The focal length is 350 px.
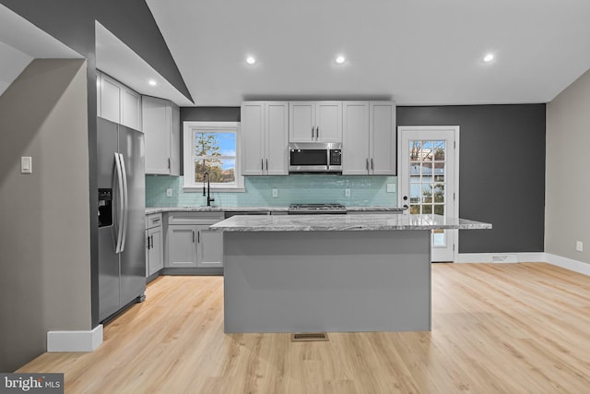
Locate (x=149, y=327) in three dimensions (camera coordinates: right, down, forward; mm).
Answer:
(-1242, 1112, 2971)

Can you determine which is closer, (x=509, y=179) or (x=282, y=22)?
(x=282, y=22)

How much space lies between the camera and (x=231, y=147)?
533 cm

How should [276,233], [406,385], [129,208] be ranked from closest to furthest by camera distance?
[406,385], [276,233], [129,208]

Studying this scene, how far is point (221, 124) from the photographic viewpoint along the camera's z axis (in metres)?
5.25

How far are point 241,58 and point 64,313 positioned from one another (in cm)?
322

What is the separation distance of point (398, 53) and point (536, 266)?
3.65 metres

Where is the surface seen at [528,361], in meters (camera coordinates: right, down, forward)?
(1.55, 1.09, 2.30)

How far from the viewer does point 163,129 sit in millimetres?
4848

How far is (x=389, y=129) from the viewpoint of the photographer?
4.86 metres

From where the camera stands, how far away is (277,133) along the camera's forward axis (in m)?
4.86

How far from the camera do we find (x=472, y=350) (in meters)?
2.46

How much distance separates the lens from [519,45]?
4.09m

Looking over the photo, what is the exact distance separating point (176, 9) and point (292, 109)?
1.90 m

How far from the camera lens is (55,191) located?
2502 millimetres

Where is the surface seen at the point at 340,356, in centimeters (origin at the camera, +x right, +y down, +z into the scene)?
(31, 109, 238)

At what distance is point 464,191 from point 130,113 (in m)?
4.83

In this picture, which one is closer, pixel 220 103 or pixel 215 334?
pixel 215 334

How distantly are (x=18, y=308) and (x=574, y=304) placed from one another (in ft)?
15.8

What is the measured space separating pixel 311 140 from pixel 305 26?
1523 mm

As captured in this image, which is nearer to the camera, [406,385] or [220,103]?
[406,385]

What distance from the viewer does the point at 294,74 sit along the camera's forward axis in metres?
4.49

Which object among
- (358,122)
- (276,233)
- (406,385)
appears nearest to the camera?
(406,385)
